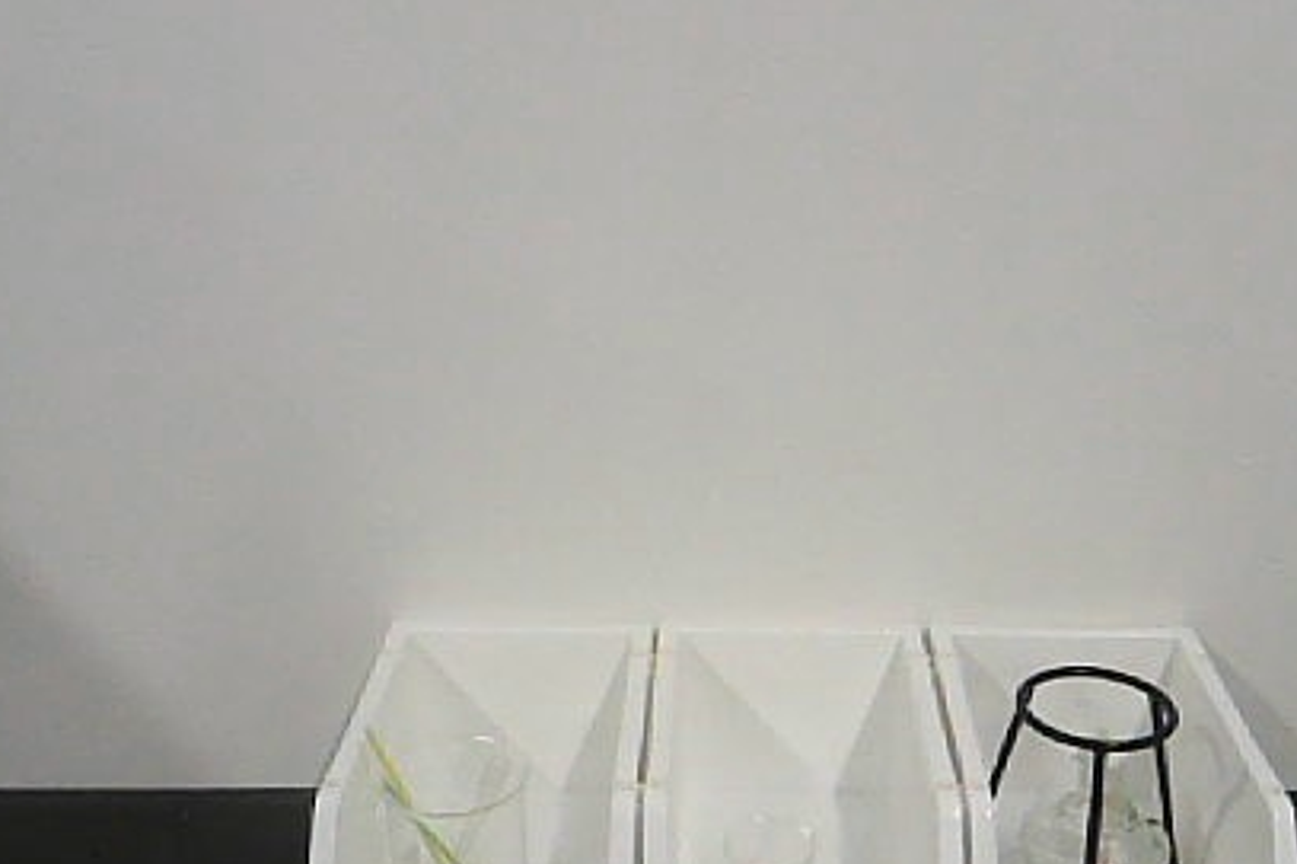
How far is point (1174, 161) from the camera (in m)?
0.81
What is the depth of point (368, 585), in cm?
90.8
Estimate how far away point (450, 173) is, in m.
0.81
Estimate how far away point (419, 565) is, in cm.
90.3
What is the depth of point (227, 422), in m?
0.87
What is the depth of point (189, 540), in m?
0.90
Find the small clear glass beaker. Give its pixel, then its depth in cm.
(766, 856), 88.3 cm
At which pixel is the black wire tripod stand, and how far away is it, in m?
(1094, 709), 0.921 m
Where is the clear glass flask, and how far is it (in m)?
(1050, 801), 0.949 m
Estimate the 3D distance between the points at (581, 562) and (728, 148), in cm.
24.8
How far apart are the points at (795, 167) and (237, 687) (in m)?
0.45
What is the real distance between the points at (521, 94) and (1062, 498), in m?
0.37
